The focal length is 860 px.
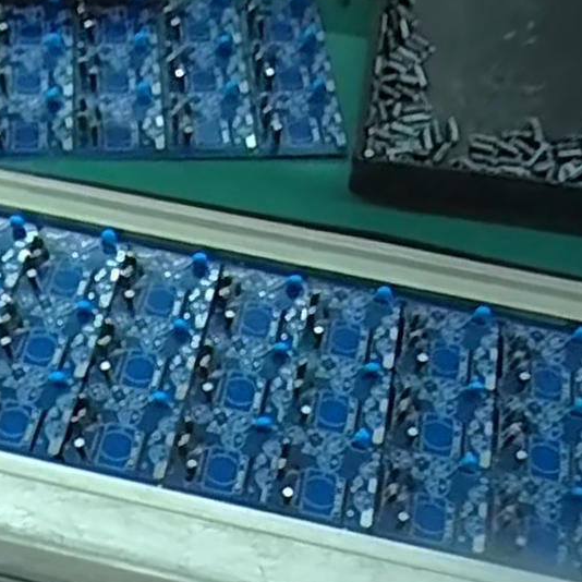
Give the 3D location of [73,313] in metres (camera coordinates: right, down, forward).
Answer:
(-0.109, 0.011, 0.423)

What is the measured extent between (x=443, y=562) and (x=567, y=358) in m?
0.142

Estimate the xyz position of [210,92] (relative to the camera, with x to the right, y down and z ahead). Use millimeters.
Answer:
(-47, -110, 507)

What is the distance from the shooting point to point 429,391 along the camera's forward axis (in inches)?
16.70

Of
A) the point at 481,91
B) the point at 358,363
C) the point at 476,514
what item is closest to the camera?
the point at 476,514

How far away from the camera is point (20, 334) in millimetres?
408

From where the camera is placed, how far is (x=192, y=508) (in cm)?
35.9

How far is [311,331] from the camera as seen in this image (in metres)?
0.430

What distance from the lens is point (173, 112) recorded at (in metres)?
0.483

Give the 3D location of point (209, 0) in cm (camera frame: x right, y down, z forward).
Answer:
(-5.2, -17.3, 55.4)

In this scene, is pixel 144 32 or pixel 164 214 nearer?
pixel 164 214

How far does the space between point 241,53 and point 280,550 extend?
0.995ft

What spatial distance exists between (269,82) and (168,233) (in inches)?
4.53

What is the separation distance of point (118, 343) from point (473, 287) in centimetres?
18.6

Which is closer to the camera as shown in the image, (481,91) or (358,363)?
(358,363)

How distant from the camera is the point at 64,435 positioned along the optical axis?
381 millimetres

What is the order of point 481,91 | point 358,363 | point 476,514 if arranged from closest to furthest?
point 476,514, point 358,363, point 481,91

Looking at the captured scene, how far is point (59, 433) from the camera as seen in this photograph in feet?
1.251

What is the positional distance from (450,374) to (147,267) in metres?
0.161

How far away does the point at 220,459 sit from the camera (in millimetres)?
385

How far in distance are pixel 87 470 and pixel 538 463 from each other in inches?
8.24

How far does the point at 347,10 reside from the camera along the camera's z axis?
583 mm

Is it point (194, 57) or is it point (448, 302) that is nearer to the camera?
point (448, 302)
